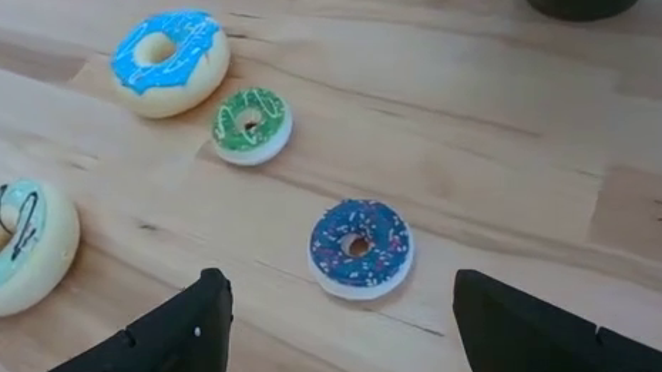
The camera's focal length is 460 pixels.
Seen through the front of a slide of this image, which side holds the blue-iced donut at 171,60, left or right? left
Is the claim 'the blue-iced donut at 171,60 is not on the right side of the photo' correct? yes
